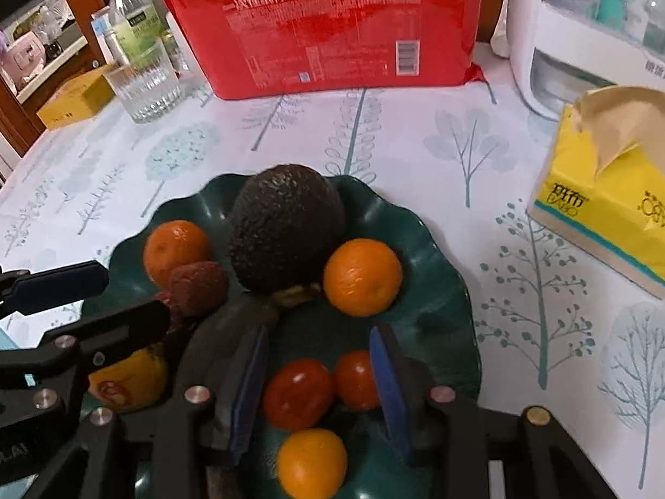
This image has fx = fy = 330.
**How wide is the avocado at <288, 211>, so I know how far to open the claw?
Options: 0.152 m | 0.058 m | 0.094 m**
0.058 m

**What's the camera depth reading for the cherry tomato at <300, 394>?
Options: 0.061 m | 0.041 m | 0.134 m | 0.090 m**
0.134 m

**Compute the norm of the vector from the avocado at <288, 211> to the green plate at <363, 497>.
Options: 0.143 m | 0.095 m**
0.143 m

